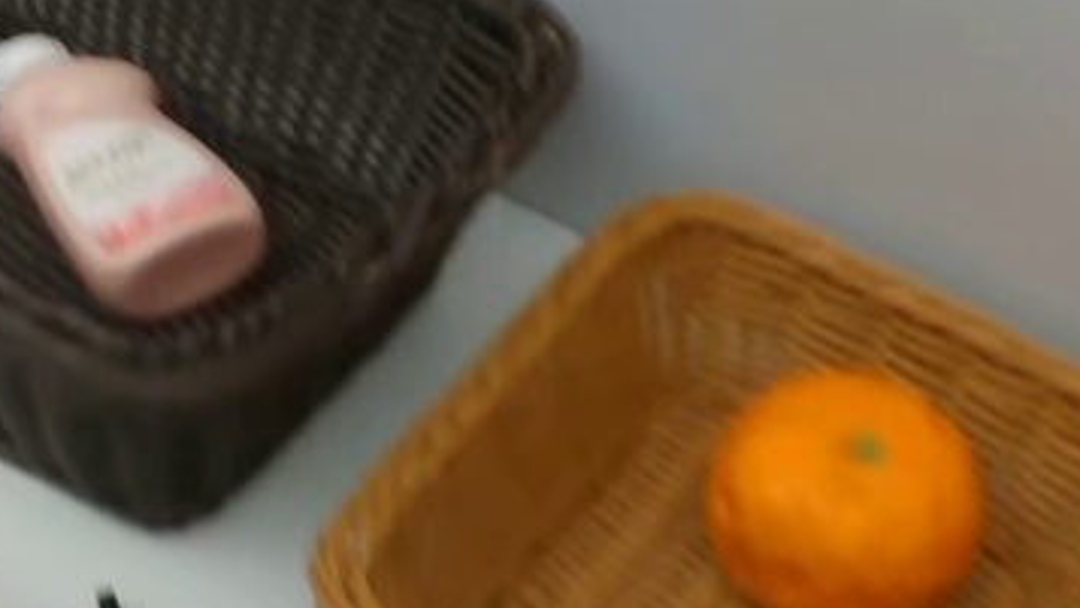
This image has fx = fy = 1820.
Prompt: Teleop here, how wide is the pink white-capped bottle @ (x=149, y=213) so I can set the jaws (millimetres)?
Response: 45 millimetres

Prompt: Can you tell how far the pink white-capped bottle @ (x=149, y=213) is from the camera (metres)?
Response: 0.521 metres

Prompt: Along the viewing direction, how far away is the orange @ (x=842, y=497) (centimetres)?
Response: 48.3 centimetres

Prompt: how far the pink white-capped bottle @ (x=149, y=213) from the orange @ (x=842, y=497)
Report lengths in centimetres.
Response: 21.1 centimetres

